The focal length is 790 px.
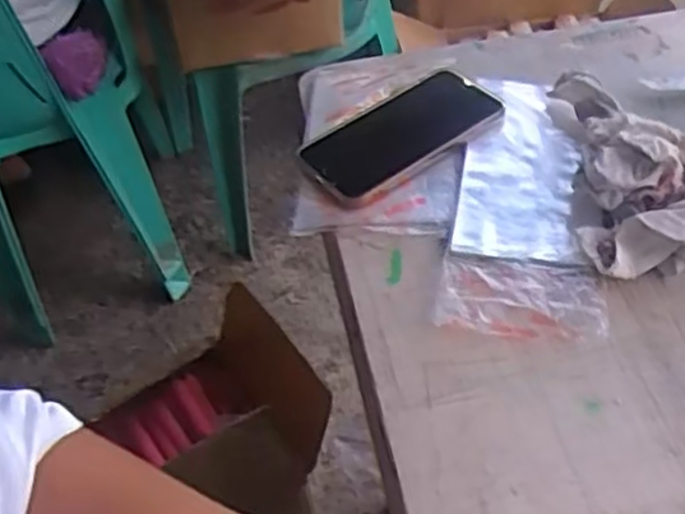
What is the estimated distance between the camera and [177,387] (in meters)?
1.173

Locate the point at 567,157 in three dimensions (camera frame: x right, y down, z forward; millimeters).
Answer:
(169, -75, 575)

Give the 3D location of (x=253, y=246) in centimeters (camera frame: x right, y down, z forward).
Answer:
(-16.5, -2.2, 154.1)

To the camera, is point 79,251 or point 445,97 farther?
point 79,251

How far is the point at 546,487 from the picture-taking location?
0.418 meters

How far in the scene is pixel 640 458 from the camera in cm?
42.1

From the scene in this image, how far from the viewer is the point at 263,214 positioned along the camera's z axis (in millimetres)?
1587

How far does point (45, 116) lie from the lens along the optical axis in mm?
1156

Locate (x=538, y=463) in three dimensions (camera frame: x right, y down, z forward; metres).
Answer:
(0.108, 0.112, 0.428)

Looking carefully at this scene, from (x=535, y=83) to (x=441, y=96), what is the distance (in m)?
0.088

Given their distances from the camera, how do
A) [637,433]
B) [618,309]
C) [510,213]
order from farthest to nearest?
[510,213]
[618,309]
[637,433]

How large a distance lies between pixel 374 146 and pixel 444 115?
0.204 feet

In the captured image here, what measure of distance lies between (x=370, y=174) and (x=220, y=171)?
3.045 ft

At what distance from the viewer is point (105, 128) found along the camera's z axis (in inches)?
49.62

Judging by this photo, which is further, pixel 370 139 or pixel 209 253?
pixel 209 253

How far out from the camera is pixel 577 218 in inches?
21.07

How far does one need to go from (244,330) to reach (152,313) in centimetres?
39.9

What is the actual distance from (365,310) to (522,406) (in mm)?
118

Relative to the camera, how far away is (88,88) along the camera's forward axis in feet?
3.832

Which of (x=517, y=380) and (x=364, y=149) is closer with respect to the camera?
(x=517, y=380)

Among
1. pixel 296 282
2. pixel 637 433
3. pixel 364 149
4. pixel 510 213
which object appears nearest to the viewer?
pixel 637 433

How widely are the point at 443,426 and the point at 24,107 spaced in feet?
2.922

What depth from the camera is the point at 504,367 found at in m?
0.470
